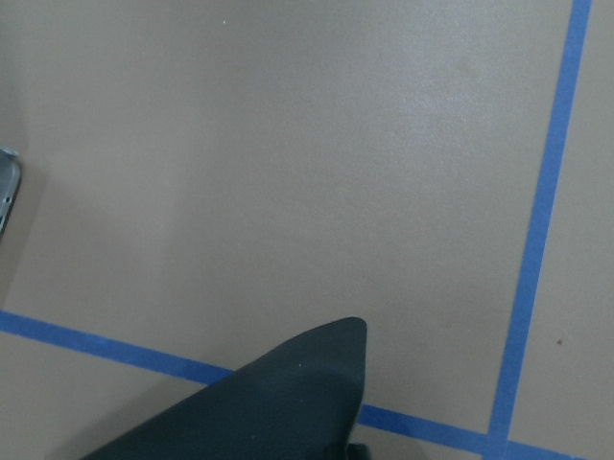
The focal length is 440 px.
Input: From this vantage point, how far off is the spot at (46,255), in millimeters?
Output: 229
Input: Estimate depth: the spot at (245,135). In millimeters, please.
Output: 235
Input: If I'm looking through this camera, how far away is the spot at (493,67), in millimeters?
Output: 237
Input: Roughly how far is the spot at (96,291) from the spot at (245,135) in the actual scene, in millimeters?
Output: 111
